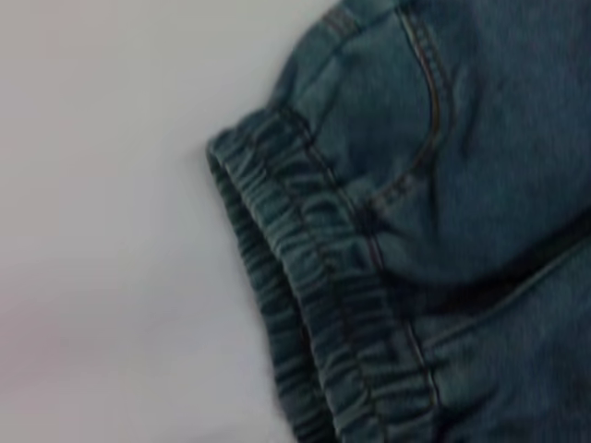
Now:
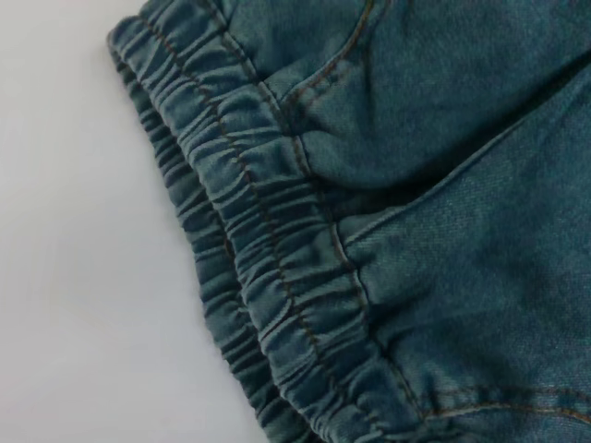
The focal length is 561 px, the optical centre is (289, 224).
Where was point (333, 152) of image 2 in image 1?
[402, 253]
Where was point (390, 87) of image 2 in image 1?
[452, 200]
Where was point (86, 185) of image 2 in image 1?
[175, 269]
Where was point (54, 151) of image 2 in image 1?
[148, 237]
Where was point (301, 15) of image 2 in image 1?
[375, 136]
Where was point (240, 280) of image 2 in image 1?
[317, 364]
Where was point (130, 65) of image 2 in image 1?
[227, 169]
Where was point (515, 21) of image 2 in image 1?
[560, 153]
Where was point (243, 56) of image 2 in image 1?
[324, 167]
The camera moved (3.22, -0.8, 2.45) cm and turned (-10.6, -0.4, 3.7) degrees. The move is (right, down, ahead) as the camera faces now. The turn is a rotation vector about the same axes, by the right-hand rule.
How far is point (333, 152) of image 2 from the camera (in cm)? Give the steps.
Same point in image 1: (402, 253)
Lens distortion: small
With the camera's turn undone = (402, 253) rotated by (10.6, 0.4, -3.7) degrees = (405, 141)
Parallax in x = 405 - 333 = 72 px
Pixels from centre = 405 - 289 = 116 px
Depth = (focal length * move right - pixels from centre * move ahead) / parallax = (561 * 3.22 - 116 * 2.45) / 72 = (1806.42 - 284.2) / 72 = 1522.22 / 72 = 21.1 cm
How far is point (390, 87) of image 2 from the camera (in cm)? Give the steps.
Same point in image 1: (452, 200)
Lens distortion: small
With the camera's turn undone = (452, 200) rotated by (10.6, 0.4, -3.7) degrees = (455, 83)
Parallax in x = 455 - 390 = 65 px
Pixels from centre = 455 - 289 = 166 px
Depth = (focal length * move right - pixels from centre * move ahead) / parallax = (561 * 3.22 - 166 * 2.45) / 65 = (1806.42 - 406.7) / 65 = 1399.72 / 65 = 21.5 cm
